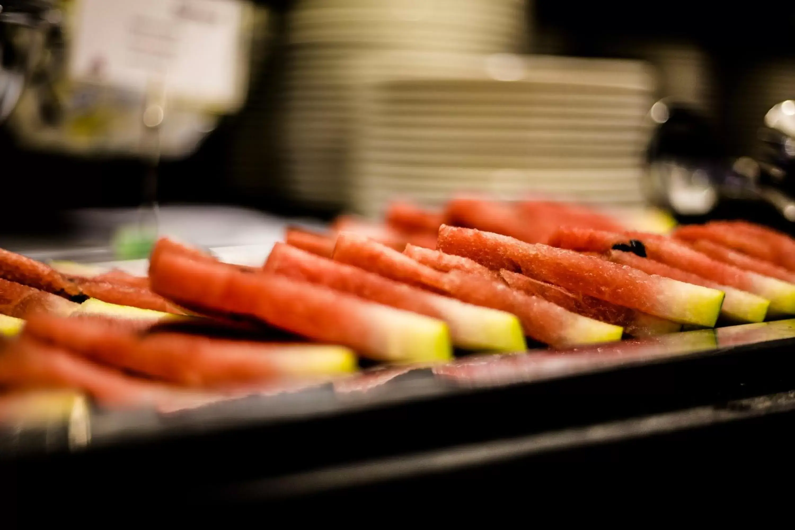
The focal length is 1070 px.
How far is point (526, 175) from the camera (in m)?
0.783
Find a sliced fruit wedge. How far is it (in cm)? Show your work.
Location: (189, 353)
Endpoints: (25, 332), (354, 370)
Apparent size = sqrt((354 - 25)^2 + (370 - 332)^2) = 331 px
Physical size: about 10.3 cm
Distance = focal length * physical size / apparent size = 1070 * 10.3 / 331 = 33.3 cm
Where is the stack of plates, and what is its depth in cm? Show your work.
Location: (500, 128)
Endpoints: (354, 133), (648, 123)
Apparent size = sqrt((648 - 354)^2 + (133 - 123)^2) = 294 px
Physical size: about 21.6 cm
Distance = focal length * physical size / apparent size = 1070 * 21.6 / 294 = 78.6 cm
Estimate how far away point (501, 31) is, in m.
0.874
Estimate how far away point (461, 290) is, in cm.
38.5
